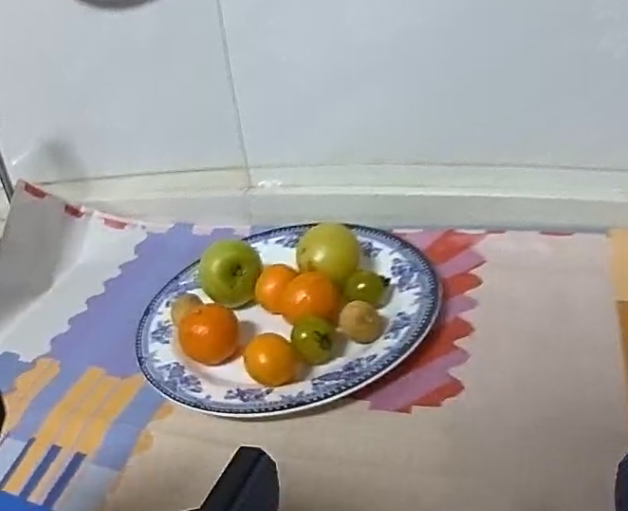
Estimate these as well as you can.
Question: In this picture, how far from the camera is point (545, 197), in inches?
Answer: 16.6

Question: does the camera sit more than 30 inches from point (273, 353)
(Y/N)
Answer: N.

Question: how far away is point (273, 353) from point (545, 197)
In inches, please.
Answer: 9.5

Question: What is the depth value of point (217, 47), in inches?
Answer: 18.6

